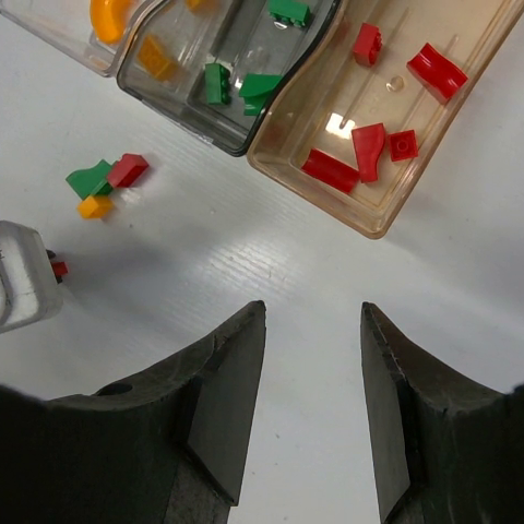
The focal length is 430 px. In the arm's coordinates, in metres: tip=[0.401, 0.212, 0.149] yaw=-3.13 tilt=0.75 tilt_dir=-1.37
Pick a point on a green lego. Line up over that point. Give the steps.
Green lego: at (216, 75)
Spot straight below the gripper: (356, 259)
Gap right in the picture ≈ -0.086 m
Gap up in the picture ≈ 0.115 m
Picture right, in the arm's axes = (cos(yaw), sin(yaw)) = (cos(-3.13), sin(-3.13)) = (-1.000, -0.012)
Picture up, in the arm's axes = (-sin(yaw), cos(yaw)) = (0.012, -1.000)
Move = gap right · picture right + gap up · picture up = -0.086 · (-1.000, -0.012) + 0.115 · (0.012, -1.000) = (0.087, -0.114) m
New position = tip + move = (0.401, 0.212) + (0.087, -0.114) = (0.488, 0.098) m
Distance to move = √(0.087² + (-0.114)²) = 0.143 m
Lined up before the move (within 0.02 m)? 0.143 ≥ 0.02, so no
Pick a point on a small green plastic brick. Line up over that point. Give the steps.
Small green plastic brick: at (88, 182)
Spot straight below the gripper: (356, 259)
Gap right in the picture ≈ -0.178 m
Gap up in the picture ≈ 0.050 m
Picture right, in the arm's axes = (cos(yaw), sin(yaw)) = (cos(-3.13), sin(-3.13)) = (-1.000, -0.012)
Picture up, in the arm's axes = (-sin(yaw), cos(yaw)) = (0.012, -1.000)
Move = gap right · picture right + gap up · picture up = -0.178 · (-1.000, -0.012) + 0.050 · (0.012, -1.000) = (0.179, -0.048) m
New position = tip + move = (0.401, 0.212) + (0.179, -0.048) = (0.580, 0.164) m
Distance to move = √(0.179² + (-0.048)²) = 0.185 m
Lined up before the move (within 0.02 m)? 0.185 ≥ 0.02, so no
